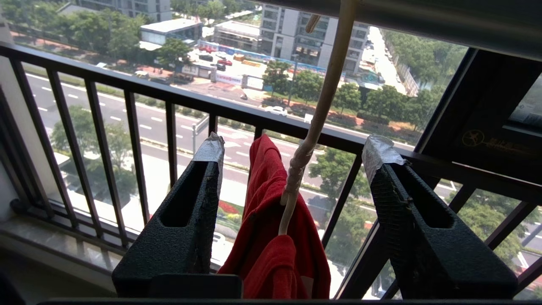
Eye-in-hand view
(1) 25 in — is point (511, 124) closer than that to the camera?
A) Yes
B) No
Solution: A
